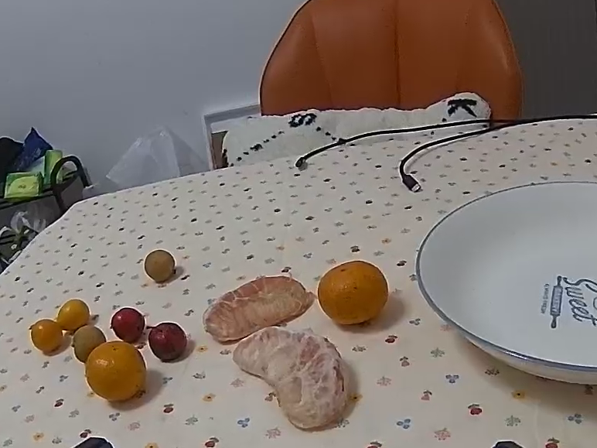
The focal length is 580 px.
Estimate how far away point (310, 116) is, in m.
0.949
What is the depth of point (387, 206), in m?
0.503
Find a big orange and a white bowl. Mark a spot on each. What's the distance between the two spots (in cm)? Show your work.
Big orange: pixel (353, 292), depth ~ 35.2 cm
White bowl: pixel (576, 282), depth ~ 34.6 cm
Difference across the image ~ 14.8 cm
Depth difference = 35.2 - 34.6 = 0.6 cm
Total distance = sqrt(difference across the image**2 + depth difference**2) = sqrt(14.8**2 + 0.6**2) = 14.8 cm
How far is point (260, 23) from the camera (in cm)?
167.7
